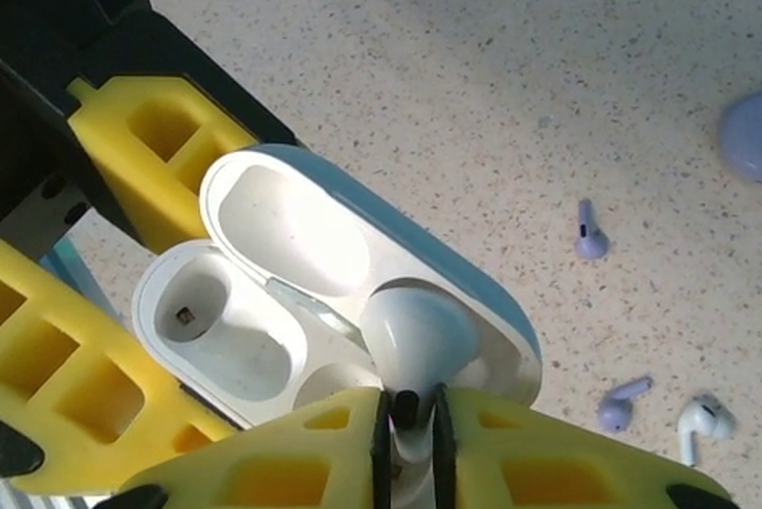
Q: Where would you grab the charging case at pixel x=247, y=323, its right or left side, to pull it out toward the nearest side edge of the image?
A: left
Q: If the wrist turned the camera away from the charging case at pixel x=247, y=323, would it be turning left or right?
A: right
